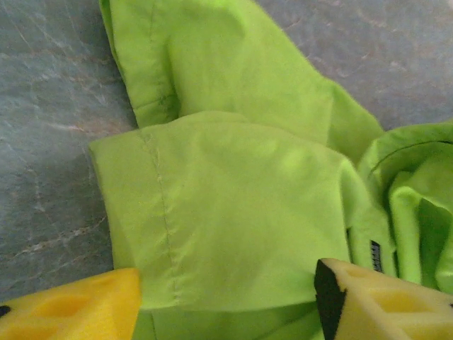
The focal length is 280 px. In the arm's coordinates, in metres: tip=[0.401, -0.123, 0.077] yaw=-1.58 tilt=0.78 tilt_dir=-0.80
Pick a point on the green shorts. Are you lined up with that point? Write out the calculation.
Green shorts: pixel (234, 212)
Going straight down, the gripper lands at: (200, 262)
Offset right in the image ≈ 0.015 m
Offset up in the image ≈ 0.018 m
Image right, in the arm's axes = (cos(yaw), sin(yaw)) = (cos(-1.58), sin(-1.58)) = (-0.009, -1.000)
Image up, in the arm's axes = (-sin(yaw), cos(yaw)) = (1.000, -0.009)
Move = offset right * image right + offset up * image up = 0.015 * (-0.009, -1.000) + 0.018 * (1.000, -0.009) = (0.018, -0.015) m
Target = tip + move = (0.401, -0.123) + (0.018, -0.015) = (0.419, -0.138) m
Length of the move = sqrt(0.018^2 + (-0.015)^2) = 0.023 m
Lined up (within 0.02 m)? 0.023 >= 0.02, so no
